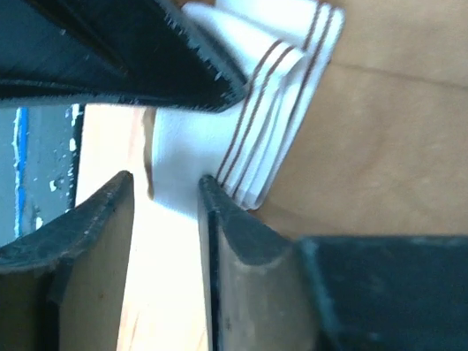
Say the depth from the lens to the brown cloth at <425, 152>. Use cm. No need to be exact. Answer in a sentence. That's 11 cm.
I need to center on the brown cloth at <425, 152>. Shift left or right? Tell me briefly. right
